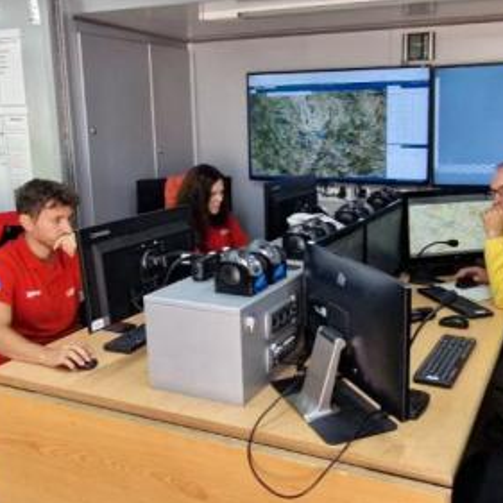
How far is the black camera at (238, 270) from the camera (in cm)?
158.0
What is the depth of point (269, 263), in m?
1.694
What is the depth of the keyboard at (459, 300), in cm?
251.2
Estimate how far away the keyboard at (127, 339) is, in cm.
202.0
